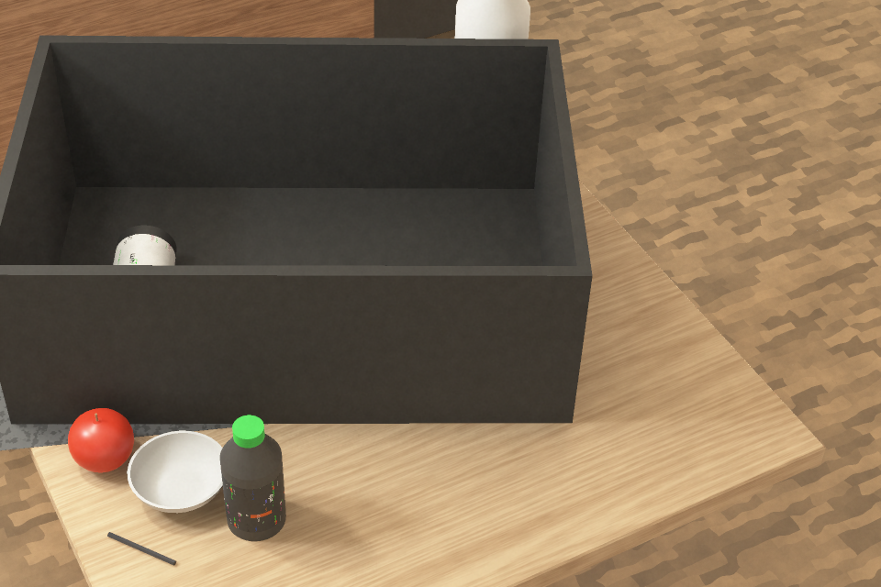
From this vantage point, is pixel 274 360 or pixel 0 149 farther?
pixel 0 149

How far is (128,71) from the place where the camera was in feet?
5.79

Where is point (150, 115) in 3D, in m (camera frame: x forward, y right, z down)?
(1.810, -0.346, -0.214)

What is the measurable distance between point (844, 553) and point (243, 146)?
114.5cm

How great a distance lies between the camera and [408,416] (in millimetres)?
1619

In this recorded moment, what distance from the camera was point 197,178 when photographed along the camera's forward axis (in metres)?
1.88

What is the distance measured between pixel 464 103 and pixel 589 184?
1.16 metres

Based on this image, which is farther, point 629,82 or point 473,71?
point 629,82

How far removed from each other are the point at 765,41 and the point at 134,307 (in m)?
2.15

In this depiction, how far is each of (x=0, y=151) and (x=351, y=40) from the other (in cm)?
71.9

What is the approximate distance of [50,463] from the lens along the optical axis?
1.57 m

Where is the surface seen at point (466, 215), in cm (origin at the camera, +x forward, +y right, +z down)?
(186.7, 3.2, -9.6)

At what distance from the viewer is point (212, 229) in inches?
72.26

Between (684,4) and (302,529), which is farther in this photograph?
(684,4)

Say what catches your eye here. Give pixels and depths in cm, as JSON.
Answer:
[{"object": "bowl", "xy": [176, 471], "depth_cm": 156.6}]

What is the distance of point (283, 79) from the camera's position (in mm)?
1778

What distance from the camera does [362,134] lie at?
1.84 metres

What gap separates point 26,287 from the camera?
1.47 m
